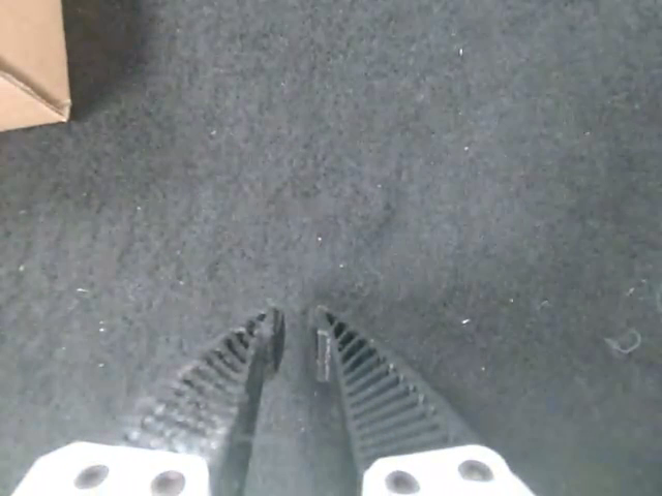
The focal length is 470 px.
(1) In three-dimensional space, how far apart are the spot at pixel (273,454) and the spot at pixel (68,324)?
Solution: 7.3 cm.
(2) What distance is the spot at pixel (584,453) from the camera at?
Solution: 13.5 cm.
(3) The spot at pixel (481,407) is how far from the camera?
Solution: 13.8 cm.
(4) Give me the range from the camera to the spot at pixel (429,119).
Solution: 15.0 cm.
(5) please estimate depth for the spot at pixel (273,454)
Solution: 13.8 cm.
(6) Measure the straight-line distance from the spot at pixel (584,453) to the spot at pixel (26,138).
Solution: 19.8 cm.
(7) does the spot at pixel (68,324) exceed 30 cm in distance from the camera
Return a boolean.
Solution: False
